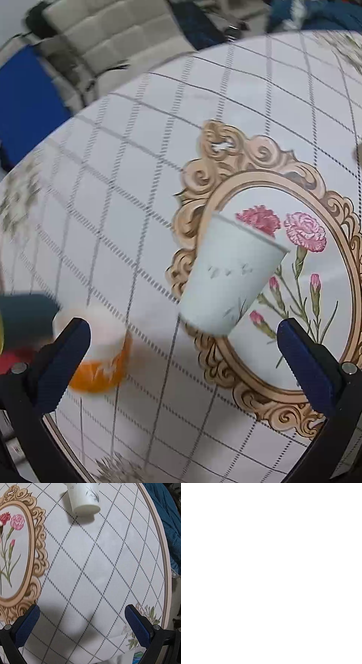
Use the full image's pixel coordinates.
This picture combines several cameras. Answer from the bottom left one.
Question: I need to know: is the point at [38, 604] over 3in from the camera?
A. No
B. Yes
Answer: B. Yes

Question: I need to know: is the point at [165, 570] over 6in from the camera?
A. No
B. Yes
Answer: B. Yes

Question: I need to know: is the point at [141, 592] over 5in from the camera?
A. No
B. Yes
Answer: B. Yes

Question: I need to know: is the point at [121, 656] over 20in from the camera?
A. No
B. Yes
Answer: A. No

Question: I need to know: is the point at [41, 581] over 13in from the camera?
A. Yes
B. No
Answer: B. No

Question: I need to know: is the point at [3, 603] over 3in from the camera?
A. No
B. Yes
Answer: B. Yes

